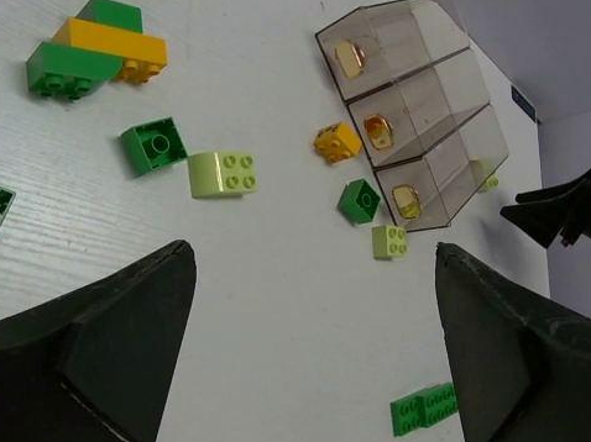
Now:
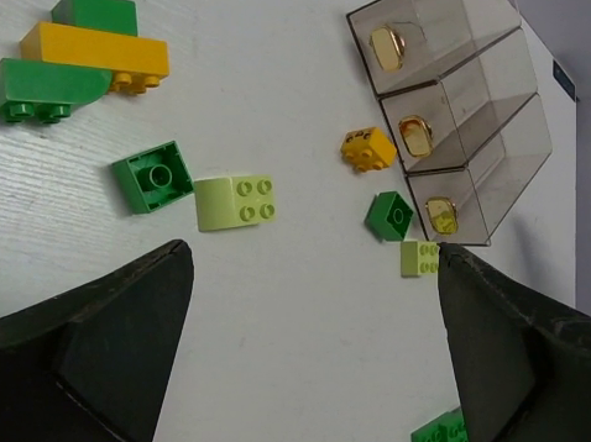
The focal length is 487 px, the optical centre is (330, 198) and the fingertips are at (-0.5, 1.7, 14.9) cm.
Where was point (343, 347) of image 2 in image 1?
[322, 312]
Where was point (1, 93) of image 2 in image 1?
[39, 69]
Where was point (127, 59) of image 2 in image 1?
[135, 50]
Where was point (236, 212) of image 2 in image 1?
[222, 180]
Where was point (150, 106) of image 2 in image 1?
[151, 95]
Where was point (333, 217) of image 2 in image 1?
[308, 199]
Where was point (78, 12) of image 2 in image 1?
[97, 13]
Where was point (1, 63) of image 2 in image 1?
[40, 46]
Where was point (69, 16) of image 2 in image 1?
[91, 16]
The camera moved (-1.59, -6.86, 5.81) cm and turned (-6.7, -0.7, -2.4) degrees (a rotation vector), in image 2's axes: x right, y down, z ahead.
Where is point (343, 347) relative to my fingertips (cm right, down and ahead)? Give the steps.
In image 1: (322, 312)
Lens distortion: small
With the camera's turn undone = (322, 312) rotated by (6.7, 0.7, 2.4) degrees = (325, 253)
Shift in y = 253 − 347 = -94 px
Pixels from centre = 253 − 198 = 55 px
Depth = (focal length × move down − pixels from centre × move ahead) / shift = (487 × (-6.86) − 55 × 5.81) / (-94) = (-3340.82 − 319.55) / (-94) = -3660.37 / (-94) = 38.9 cm
Right of the camera = (x − centre x) × depth / focal length = (343 − 330) × 38.9 / 487 = 1.0 cm
Down from the camera = (y − centre y) × depth / focal length = (347 − 198) × 38.9 / 487 = 11.9 cm
Offset = (right, down, depth) − fingertips = (1.0, 11.9, 38.9) − (-0.5, 1.7, 14.9) = (1.5, 10.2, 24.0) cm
Between the fingers? no
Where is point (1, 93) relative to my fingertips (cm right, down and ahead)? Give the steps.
In image 1: (39, 69)
Lens distortion: small
With the camera's turn undone = (39, 69) rotated by (6.7, 0.7, 2.4) degrees = (42, -6)
Shift in y = -6 − 93 = -99 px
Pixels from centre = -6 − 198 = -204 px
Depth = (focal length × move down − pixels from centre × move ahead) / shift = (487 × (-6.86) − (-204) × 5.81) / (-99) = (-3340.82 − (-1185.24)) / (-99) = -2155.58 / (-99) = 21.8 cm
Right of the camera ≈ -15.0 cm
Down from the camera ≈ -4.8 cm
Offset = (right, down, depth) − fingertips = (-15.0, -4.8, 21.8) − (-0.5, 1.7, 14.9) = (-14.5, -6.5, 6.9) cm
Between the fingers? no
